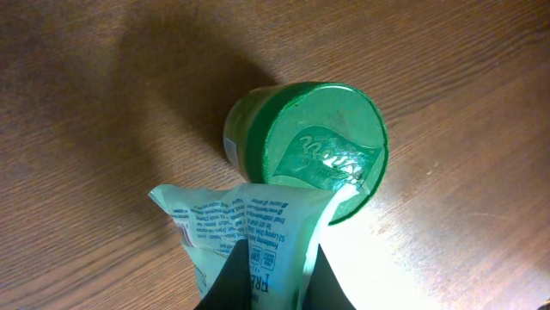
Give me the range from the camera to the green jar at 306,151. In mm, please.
approximately 108 millimeters
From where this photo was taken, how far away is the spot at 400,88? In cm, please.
approximately 23.9 centimeters
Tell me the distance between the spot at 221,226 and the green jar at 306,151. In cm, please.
approximately 4.4 centimeters
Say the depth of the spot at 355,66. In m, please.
approximately 0.220 meters
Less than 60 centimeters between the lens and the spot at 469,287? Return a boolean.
true
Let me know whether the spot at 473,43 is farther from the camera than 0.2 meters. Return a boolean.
true
